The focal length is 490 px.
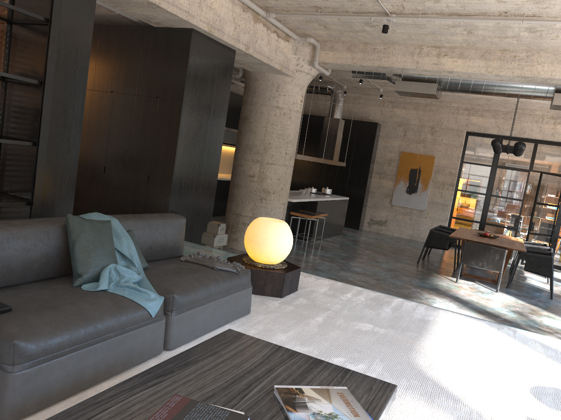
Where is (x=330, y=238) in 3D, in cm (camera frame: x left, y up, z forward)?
(-116, -66, 1135)

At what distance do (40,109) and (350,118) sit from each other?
10.9 meters

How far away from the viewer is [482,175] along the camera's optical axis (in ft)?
42.0

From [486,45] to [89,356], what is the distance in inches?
256

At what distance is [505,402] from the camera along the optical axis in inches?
116

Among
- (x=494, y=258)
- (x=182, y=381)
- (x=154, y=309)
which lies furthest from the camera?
(x=494, y=258)

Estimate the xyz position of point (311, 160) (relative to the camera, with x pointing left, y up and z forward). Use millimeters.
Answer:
(-638, 1023, 10022)

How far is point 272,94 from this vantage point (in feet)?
26.5

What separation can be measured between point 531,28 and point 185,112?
4.23 m

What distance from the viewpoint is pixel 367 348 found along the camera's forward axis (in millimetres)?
3453

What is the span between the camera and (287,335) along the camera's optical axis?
3.46 m

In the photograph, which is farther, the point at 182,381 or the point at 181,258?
the point at 181,258

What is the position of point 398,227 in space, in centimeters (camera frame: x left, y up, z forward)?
(-329, -48, 1355)

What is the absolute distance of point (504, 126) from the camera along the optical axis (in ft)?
40.5

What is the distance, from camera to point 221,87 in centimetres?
644

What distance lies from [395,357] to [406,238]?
10400mm

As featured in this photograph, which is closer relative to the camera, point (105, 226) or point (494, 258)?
point (105, 226)

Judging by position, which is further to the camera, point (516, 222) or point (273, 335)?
point (516, 222)

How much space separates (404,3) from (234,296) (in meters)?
4.05

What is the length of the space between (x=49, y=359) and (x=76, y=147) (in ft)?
9.11

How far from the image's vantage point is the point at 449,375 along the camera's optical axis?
3200 millimetres

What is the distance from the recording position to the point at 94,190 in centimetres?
642

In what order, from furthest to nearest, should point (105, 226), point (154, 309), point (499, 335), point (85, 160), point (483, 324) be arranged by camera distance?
1. point (85, 160)
2. point (483, 324)
3. point (499, 335)
4. point (105, 226)
5. point (154, 309)
